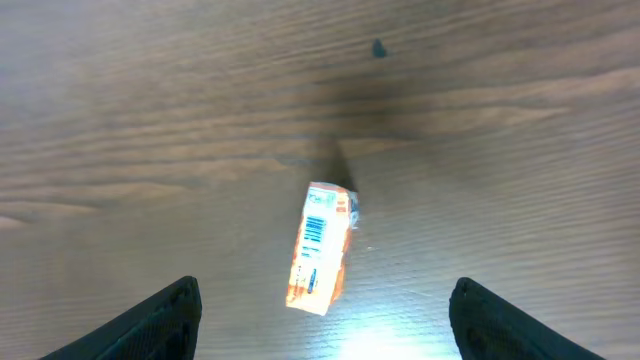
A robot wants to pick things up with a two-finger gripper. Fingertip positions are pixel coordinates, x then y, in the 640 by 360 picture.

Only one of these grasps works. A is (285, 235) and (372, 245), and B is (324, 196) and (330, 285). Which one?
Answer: A

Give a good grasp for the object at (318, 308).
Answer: [[290, 235], [364, 252]]

